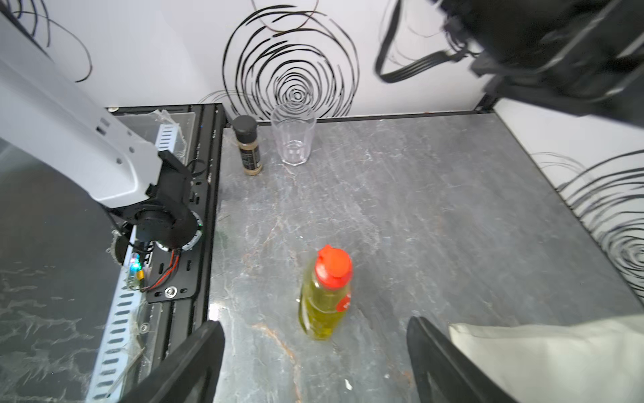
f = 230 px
A scan reads the image's pixels row by row starting from the bottom. Which does it reach first, the spice jar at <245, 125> or the yellow bottle at <325, 297>?
a. the spice jar
b. the yellow bottle
b. the yellow bottle
Suppose a leash fixed at the camera lets a toy go as far as the spice jar at most. Could the toy get to the yellow bottle at <325, 297>?
a. yes
b. no
a. yes
If a waterline drawn on the image rose steadily from its bottom edge, which of the spice jar or the yellow bottle at <325, 297> would it reach first?
a. the spice jar
b. the yellow bottle
b. the yellow bottle
